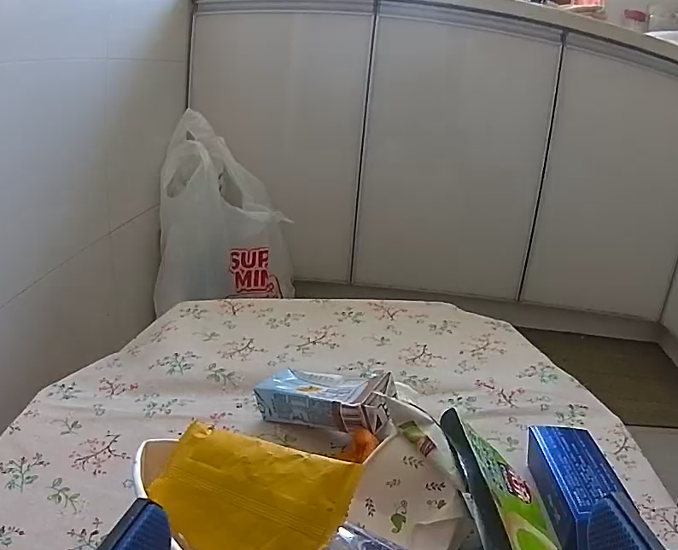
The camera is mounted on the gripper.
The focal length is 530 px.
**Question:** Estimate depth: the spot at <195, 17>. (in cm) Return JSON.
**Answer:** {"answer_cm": 104.4}

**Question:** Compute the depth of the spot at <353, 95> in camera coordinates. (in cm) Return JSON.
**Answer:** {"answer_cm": 108.1}

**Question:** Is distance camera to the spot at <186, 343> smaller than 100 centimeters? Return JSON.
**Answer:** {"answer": true}

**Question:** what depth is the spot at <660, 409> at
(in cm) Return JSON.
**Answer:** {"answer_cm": 94.7}

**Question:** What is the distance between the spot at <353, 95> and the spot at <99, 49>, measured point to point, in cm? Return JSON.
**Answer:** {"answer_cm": 54.0}

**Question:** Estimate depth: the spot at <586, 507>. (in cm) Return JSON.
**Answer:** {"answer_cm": 30.9}

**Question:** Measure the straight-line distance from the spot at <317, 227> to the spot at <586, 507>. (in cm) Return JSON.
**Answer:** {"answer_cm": 94.9}

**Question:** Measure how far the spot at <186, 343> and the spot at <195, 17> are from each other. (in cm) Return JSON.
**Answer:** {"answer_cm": 81.7}

